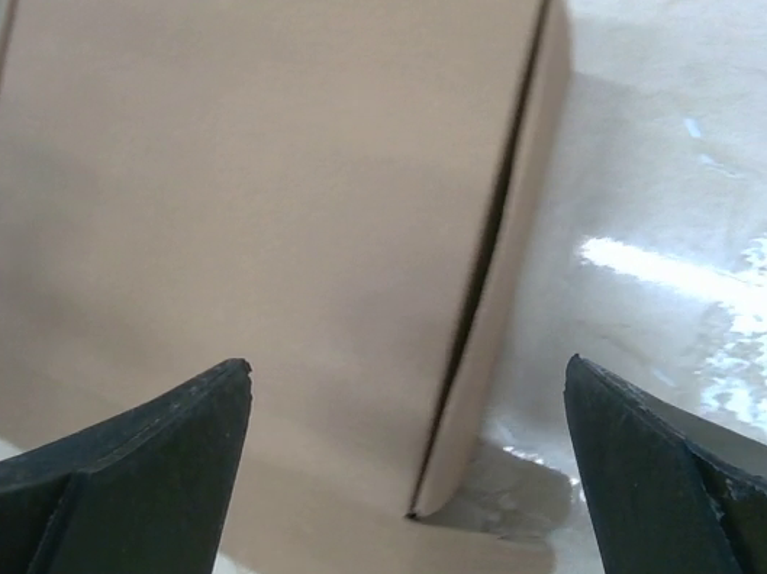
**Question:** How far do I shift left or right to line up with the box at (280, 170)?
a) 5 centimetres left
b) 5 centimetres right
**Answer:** a)

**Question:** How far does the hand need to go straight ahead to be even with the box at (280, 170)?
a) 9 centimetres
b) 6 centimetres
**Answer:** a)

